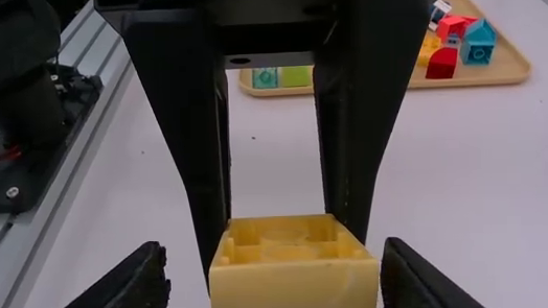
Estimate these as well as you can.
(1) What is the distance that the fingertips are from the paler yellow block at pixel (x=287, y=275)? A rough figure will do.
Solution: 0.02 metres from the fingertips.
